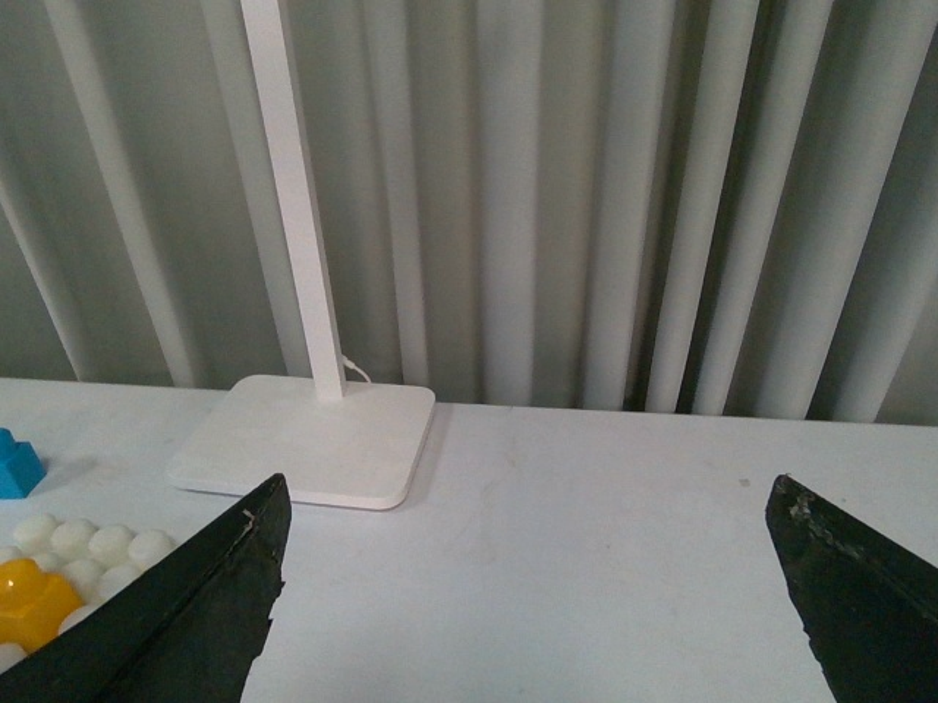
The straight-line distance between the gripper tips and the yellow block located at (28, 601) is 36 cm.
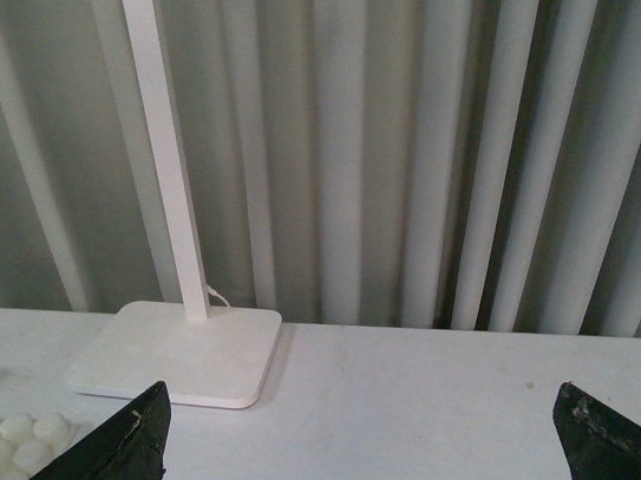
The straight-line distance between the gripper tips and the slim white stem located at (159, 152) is 40 cm.
